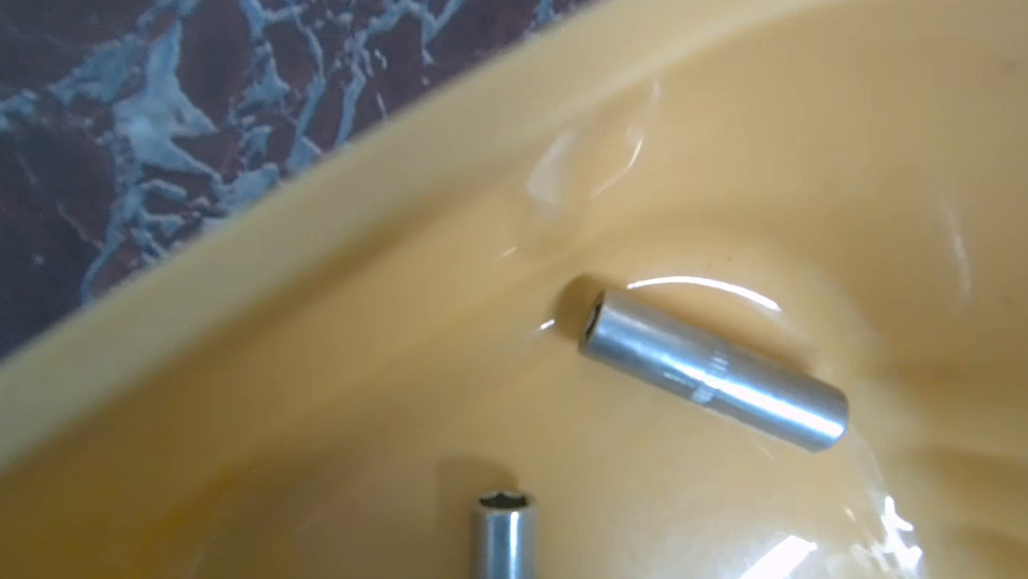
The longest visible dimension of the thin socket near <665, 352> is 4.7 centimeters.
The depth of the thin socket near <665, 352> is 8.4 centimeters.
